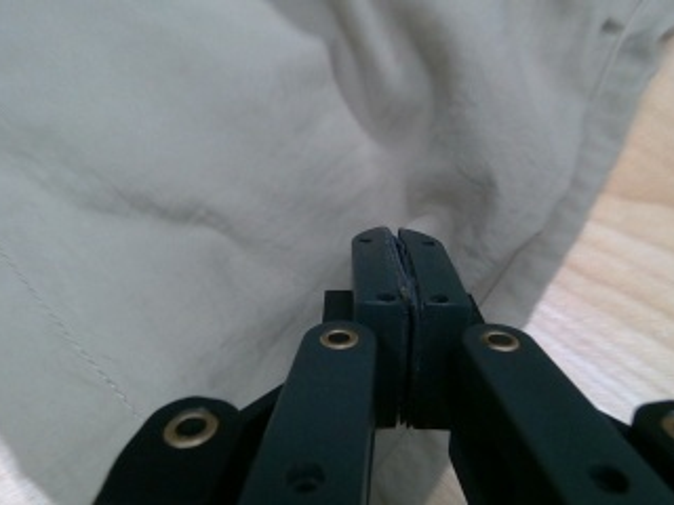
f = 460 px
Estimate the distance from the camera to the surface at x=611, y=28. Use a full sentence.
Seen from the camera, the surface at x=611, y=28 lies at a depth of 6.5 inches.

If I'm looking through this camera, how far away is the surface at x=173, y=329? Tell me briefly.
The camera depth at the surface at x=173, y=329 is 3.7 inches.

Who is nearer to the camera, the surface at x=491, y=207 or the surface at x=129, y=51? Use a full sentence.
Comparing how far the surface at x=491, y=207 and the surface at x=129, y=51 are from the camera, the nearer is the surface at x=491, y=207.

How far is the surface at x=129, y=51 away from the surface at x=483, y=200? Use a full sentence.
As the crow flies, the surface at x=129, y=51 to the surface at x=483, y=200 is 4.4 inches.

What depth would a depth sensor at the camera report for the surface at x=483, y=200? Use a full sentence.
From where the picture was taken, the surface at x=483, y=200 is about 4.5 inches away.

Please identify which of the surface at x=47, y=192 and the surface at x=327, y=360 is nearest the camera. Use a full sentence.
When the surface at x=47, y=192 and the surface at x=327, y=360 are compared by distance to the camera, the closer is the surface at x=327, y=360.

